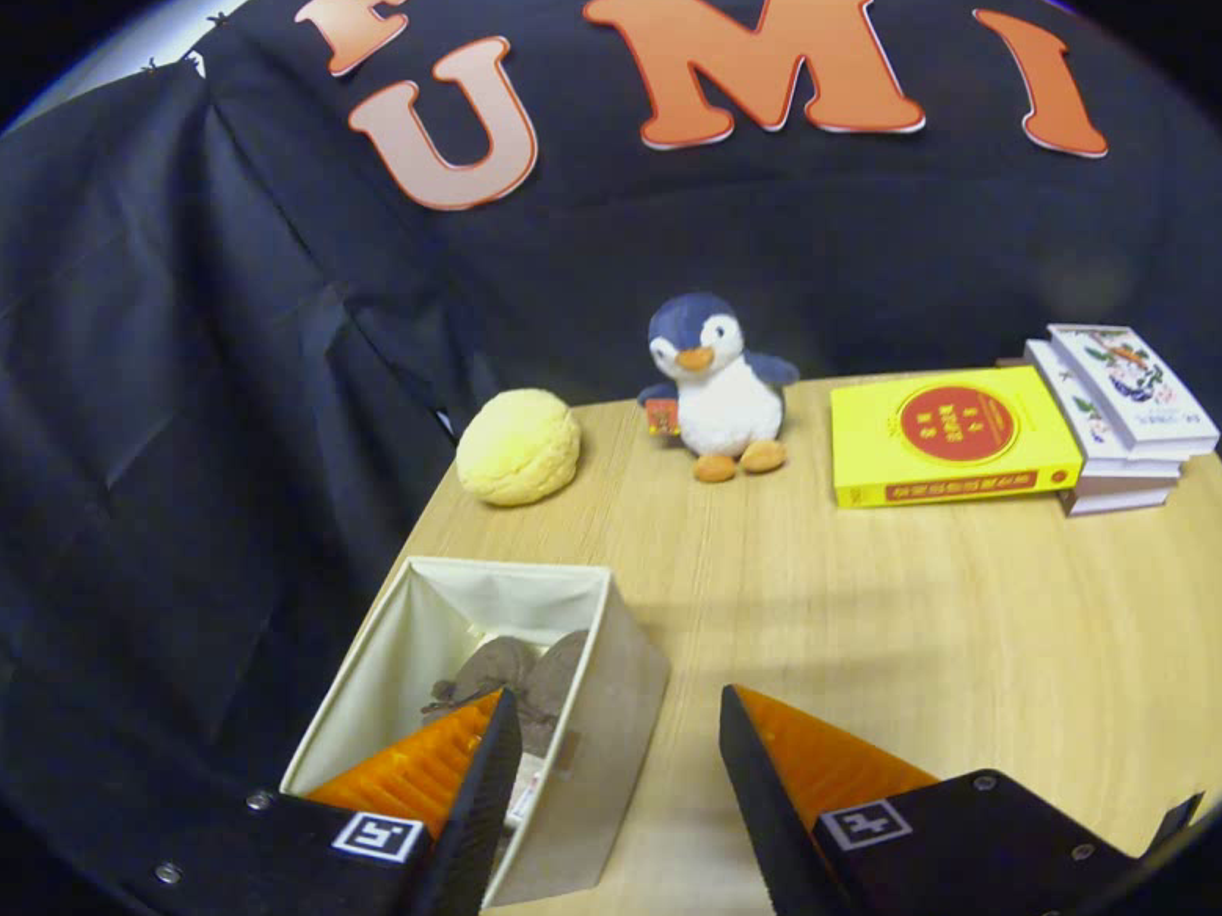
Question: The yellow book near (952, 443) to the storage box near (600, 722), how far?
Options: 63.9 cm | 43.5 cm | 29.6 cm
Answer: 43.5 cm

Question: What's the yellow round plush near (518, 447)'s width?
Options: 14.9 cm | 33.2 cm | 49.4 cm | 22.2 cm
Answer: 14.9 cm

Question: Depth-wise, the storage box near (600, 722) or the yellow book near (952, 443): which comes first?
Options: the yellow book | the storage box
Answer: the storage box

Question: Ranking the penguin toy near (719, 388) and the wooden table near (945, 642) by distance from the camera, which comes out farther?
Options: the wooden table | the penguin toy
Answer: the penguin toy

